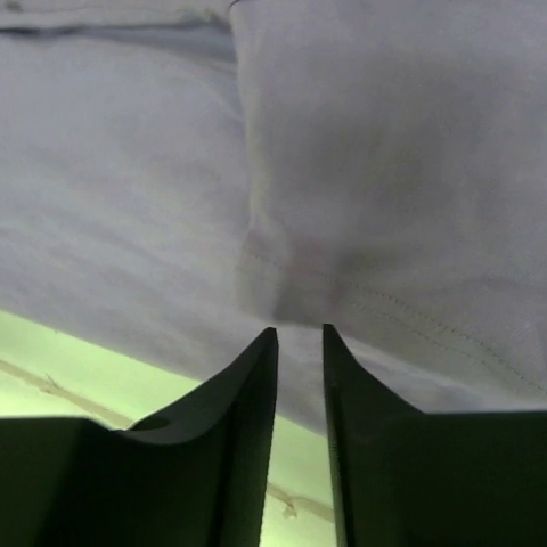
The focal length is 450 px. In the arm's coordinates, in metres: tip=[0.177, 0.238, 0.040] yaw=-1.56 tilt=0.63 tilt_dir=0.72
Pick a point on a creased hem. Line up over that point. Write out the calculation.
Creased hem: pixel (301, 285)
Where the gripper would land: (322, 311)
Error right in the picture ≈ -0.008 m
Error up in the picture ≈ 0.009 m
Picture right, in the arm's axes = (cos(yaw), sin(yaw)) = (cos(-1.56), sin(-1.56)) = (0.011, -1.000)
Picture up, in the arm's axes = (-sin(yaw), cos(yaw)) = (1.000, 0.011)
Move = error right · picture right + error up · picture up = -0.008 · (0.011, -1.000) + 0.009 · (1.000, 0.011) = (0.009, 0.008) m
New position = tip + move = (0.177, 0.238) + (0.009, 0.008) = (0.186, 0.246) m
Length of the move = √(0.009² + 0.008²) = 0.012 m
Lined up already (within 0.02 m)? 0.012 < 0.02, so yes
